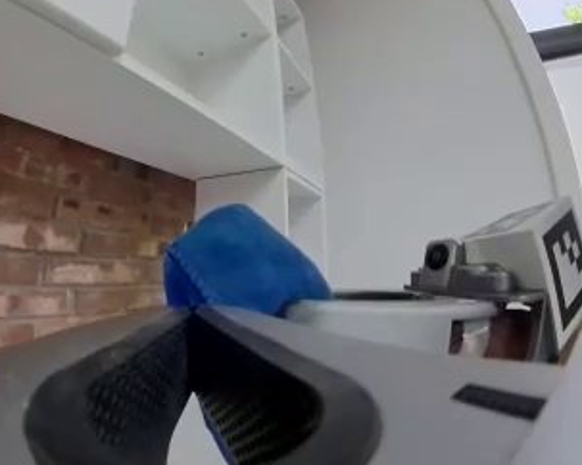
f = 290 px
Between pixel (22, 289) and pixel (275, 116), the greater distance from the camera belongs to pixel (275, 116).
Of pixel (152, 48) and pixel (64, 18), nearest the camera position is pixel (64, 18).
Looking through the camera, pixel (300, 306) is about 13.6 centimeters away.
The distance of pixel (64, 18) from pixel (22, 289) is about 44.2 centimeters.
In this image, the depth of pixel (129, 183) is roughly 56.5 centimeters.
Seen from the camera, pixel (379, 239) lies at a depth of 113.4 centimeters.
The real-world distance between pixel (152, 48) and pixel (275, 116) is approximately 33.7 centimeters.
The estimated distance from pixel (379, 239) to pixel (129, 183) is 89.1 centimeters.
